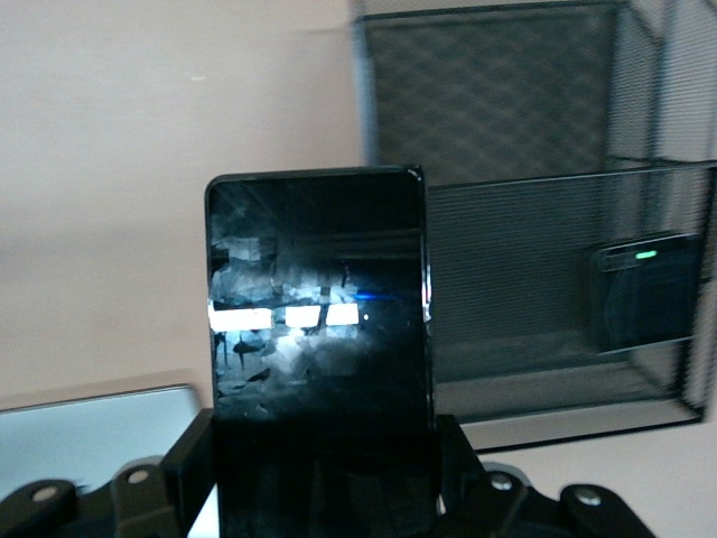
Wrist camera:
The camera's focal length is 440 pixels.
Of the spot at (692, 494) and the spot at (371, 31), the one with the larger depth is the spot at (692, 494).
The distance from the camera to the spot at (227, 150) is 395 mm.
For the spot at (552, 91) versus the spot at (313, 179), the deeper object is the spot at (552, 91).
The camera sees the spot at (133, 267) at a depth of 419 mm.
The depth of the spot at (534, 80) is 395 mm.
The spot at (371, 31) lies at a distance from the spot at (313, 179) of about 294 mm.
